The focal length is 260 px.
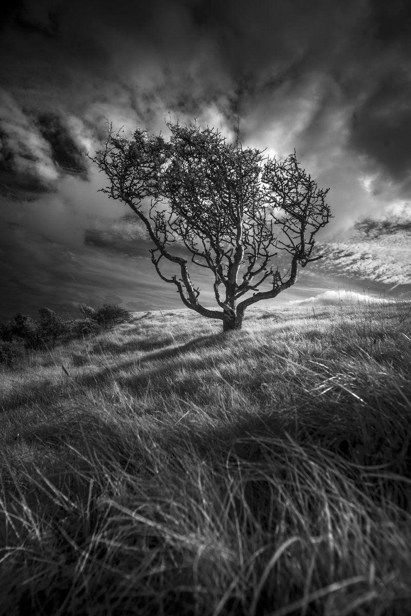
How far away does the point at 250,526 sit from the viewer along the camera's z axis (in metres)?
1.20

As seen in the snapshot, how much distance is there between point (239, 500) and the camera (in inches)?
58.4

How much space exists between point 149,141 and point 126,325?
1472 centimetres

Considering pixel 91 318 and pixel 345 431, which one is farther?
pixel 91 318

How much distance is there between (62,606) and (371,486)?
158 centimetres

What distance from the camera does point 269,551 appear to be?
1121 millimetres

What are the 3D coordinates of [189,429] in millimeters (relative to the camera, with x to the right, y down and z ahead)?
(-130, 992, 2137)

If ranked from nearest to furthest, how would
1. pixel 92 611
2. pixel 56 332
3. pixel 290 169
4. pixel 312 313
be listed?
pixel 92 611 < pixel 290 169 < pixel 312 313 < pixel 56 332

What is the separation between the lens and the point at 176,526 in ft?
4.07

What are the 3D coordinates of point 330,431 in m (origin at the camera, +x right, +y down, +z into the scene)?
(0.87, 0.86, 1.83)

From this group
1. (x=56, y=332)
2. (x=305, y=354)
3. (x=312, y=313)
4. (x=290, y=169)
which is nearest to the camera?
(x=305, y=354)

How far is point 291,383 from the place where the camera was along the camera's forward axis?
3.04 metres

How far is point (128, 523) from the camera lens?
57.8 inches

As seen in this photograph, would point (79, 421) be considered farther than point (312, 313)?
No

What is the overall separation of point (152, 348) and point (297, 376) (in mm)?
11866

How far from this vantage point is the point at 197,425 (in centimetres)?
222

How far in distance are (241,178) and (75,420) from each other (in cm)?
1065

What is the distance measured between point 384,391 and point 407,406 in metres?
0.18

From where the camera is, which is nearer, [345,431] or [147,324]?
[345,431]

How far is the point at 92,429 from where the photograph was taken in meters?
2.60

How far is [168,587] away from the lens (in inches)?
41.8

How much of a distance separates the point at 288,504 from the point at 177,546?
0.52 m

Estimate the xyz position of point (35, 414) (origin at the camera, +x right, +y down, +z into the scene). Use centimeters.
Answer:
(-286, 179, 441)
